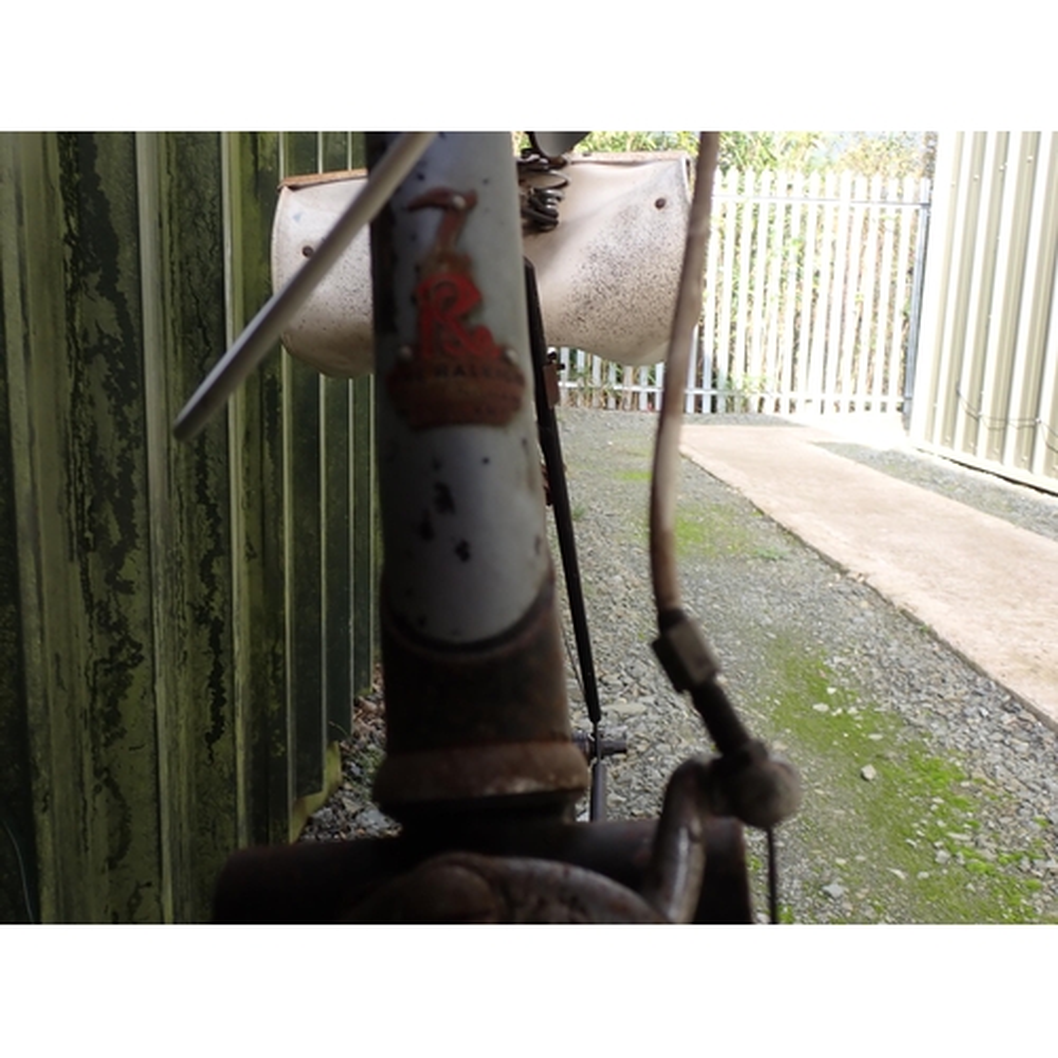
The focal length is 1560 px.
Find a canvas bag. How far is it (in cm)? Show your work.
Position in the image: (568, 263)
Edges: (276, 284), (682, 246)
Span in the image = sqrt((682 - 276)^2 + (284 - 246)^2) = 408 px
Real span ≈ 29.0 cm
Depth = focal length * real span / span in the image = 1560 * 29.0 / 408 = 110.9 cm
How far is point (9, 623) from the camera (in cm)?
88.5
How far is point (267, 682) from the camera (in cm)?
137.2
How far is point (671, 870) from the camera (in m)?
0.53
